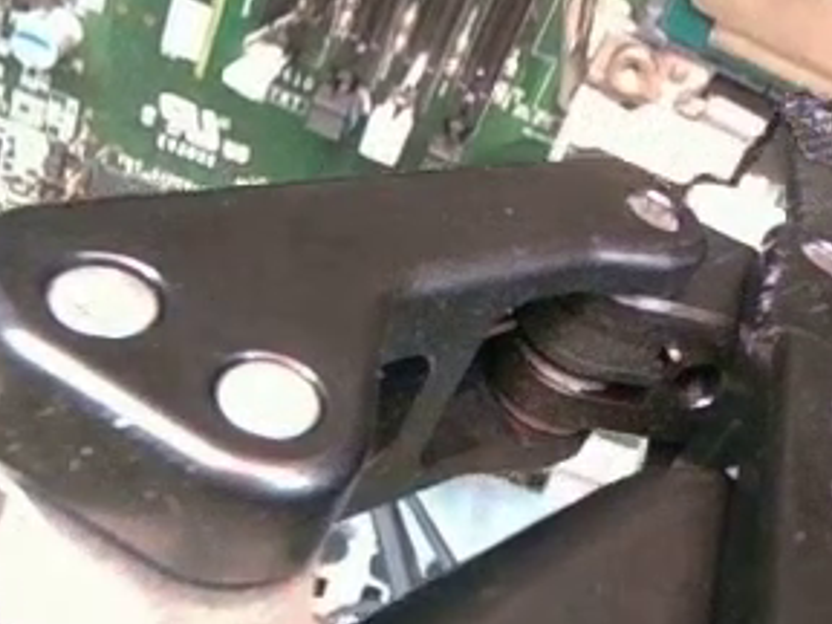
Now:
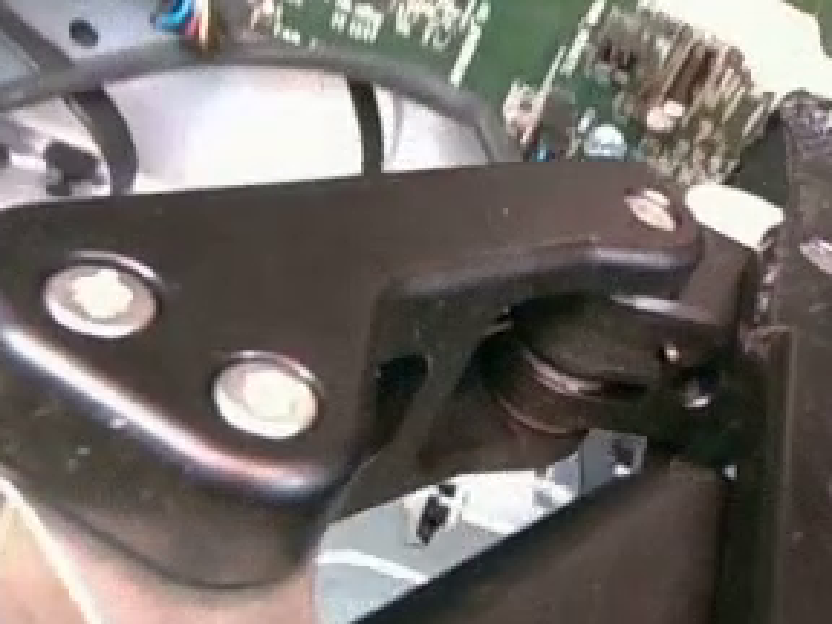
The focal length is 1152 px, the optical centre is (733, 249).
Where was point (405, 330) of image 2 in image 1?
on the gripper
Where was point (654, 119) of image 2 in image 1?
hidden
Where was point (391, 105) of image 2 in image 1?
hidden
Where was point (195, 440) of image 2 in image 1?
on the gripper
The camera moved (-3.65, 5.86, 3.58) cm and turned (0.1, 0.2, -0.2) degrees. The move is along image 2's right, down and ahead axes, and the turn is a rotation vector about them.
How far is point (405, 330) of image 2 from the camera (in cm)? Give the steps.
Same point in image 1: it moves with the camera, so can't triangulate
Depth ≈ 8.6 cm
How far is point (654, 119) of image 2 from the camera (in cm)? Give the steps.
Same point in image 1: hidden, so can't triangulate
Depth ≈ 20.5 cm
